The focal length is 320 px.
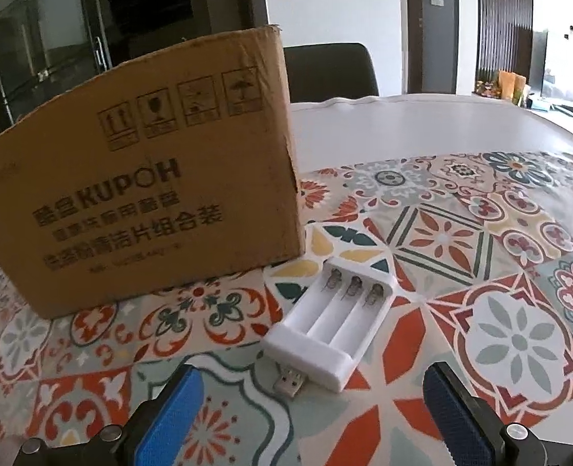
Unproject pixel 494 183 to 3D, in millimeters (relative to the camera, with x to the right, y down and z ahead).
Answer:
(212, -59, 275)

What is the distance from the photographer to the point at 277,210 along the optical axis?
0.188 metres

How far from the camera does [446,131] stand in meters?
0.400

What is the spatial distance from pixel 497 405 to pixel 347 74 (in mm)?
742

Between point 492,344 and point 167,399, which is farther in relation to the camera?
point 492,344

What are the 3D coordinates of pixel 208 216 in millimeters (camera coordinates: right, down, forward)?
(-45, -11, 181)

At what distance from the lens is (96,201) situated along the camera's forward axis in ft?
0.516

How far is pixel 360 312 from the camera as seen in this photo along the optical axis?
0.165m

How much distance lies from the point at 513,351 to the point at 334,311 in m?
0.108

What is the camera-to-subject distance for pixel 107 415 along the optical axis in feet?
0.453

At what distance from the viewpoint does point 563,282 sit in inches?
6.43

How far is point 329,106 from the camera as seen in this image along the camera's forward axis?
531 mm

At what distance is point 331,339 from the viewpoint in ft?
0.506

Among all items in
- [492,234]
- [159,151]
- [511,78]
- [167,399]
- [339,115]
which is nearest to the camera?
[167,399]

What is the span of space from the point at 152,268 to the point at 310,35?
1323mm

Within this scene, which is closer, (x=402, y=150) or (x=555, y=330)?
(x=555, y=330)

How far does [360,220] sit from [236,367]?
0.148 meters

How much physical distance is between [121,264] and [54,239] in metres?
0.051

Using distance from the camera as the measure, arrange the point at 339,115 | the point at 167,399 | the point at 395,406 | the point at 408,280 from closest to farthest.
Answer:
the point at 167,399 → the point at 395,406 → the point at 408,280 → the point at 339,115

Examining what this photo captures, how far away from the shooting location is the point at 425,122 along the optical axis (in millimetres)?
432

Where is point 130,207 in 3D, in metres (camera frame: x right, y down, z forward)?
(-0.089, -0.017, 0.166)

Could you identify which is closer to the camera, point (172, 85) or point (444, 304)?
point (172, 85)

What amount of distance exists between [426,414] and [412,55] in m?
3.798
